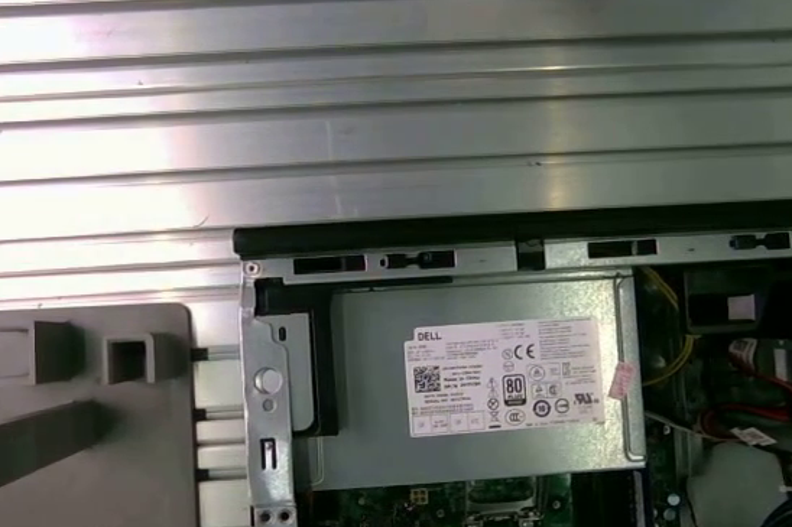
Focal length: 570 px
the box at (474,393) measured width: 7.8 centimetres
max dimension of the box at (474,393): 10.9 centimetres
